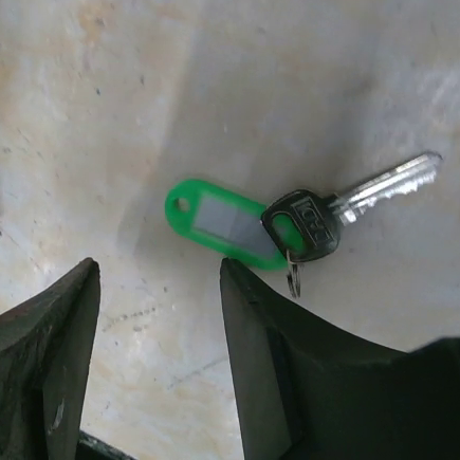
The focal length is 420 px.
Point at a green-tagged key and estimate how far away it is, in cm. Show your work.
Pixel: (207, 214)
Edge pixels: (166, 198), (272, 241)
Size in pixels = sqrt((272 - 166)**2 + (241 - 198)**2) = 114 px
Physical size ~ 3.9 cm
Distance from the camera = focal length * physical size / size in pixels = 420 * 3.9 / 114 = 14.4 cm
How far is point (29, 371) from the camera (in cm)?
7.0
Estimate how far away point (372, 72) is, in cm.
11.0
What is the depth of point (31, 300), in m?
0.10
